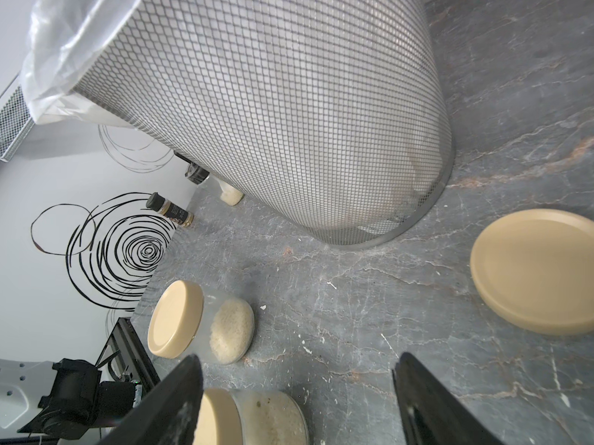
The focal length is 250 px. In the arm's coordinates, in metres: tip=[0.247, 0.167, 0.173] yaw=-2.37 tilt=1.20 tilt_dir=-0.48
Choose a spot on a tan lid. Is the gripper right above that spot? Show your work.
Tan lid: pixel (551, 268)
Going straight down, the gripper lands at: (430, 394)
Error right in the image ≈ 0.104 m
Error up in the image ≈ 0.065 m
Image right, in the arm's axes = (cos(yaw), sin(yaw)) = (cos(-2.37), sin(-2.37)) = (-0.717, -0.697)
Image up, in the arm's axes = (-sin(yaw), cos(yaw)) = (0.697, -0.717)
Move = error right × image right + error up × image up = 0.104 × (-0.717, -0.697) + 0.065 × (0.697, -0.717) = (-0.029, -0.119) m
Target = tip + move = (0.247, 0.167) + (-0.029, -0.119) = (0.218, 0.048) m
Distance to move = √((-0.029)² + (-0.119)²) = 0.122 m
Lined up (within 0.02 m)? 0.122 ≥ 0.02, so no
